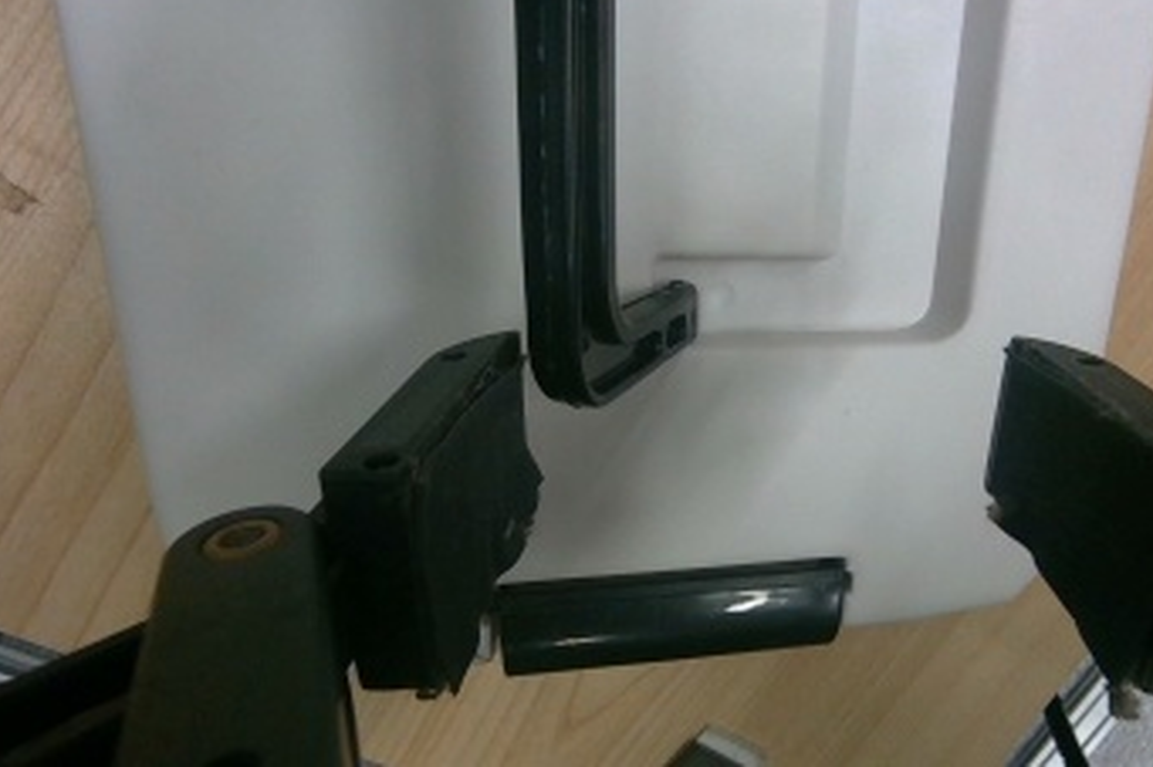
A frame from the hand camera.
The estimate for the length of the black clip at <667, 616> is 7.0 centimetres.
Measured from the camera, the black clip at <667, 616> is 14.6 centimetres away.
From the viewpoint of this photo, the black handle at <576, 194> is 8.3 centimetres away.
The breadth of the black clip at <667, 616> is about 1.8 centimetres.
